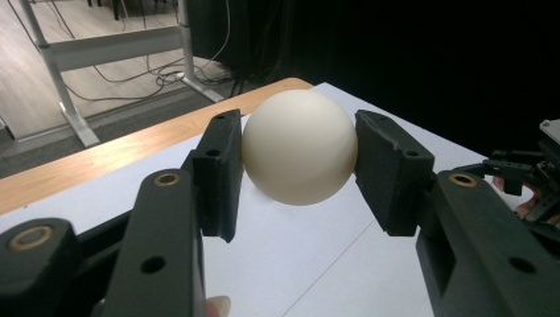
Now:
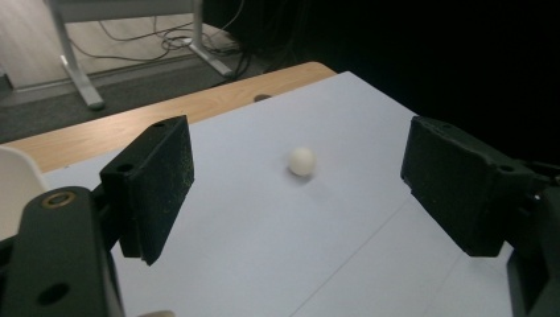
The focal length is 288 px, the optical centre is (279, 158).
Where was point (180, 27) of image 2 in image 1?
[173, 62]
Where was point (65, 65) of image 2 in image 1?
[63, 111]
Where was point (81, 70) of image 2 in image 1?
[78, 114]
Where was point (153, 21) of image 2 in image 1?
[146, 60]
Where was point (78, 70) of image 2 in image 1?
[76, 114]
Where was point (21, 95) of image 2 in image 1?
[22, 145]
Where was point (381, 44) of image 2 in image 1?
[364, 54]
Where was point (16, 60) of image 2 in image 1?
[18, 112]
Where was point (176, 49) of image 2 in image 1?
[170, 84]
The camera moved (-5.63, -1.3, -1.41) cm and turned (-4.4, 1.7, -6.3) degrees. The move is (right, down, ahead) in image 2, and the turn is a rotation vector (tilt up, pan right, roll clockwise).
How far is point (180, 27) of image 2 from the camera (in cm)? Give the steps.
Same point in image 1: (173, 62)
Lens distortion: small
Corrected for the turn = (173, 62) rotated by (4.4, -1.7, 6.3) degrees = (173, 23)
Disparity in x = 173 - 180 = -7 px, too small to triangulate
Depth ~ 233.1 cm
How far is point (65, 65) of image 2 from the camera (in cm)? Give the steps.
Same point in image 1: (63, 111)
Lens distortion: small
Corrected for the turn = (63, 111) rotated by (4.4, -1.7, 6.3) degrees = (53, 62)
Disparity in x = 53 - 65 = -12 px
Pixels from centre = 53 - 279 = -226 px
Depth = (focal length * move right - pixels from centre * move ahead) / disparity = (288 * (-5.63) - (-226) * (-1.41)) / (-12) = (-1621.44 - 318.66) / (-12) = -1940.1 / (-12) = 161.7 cm
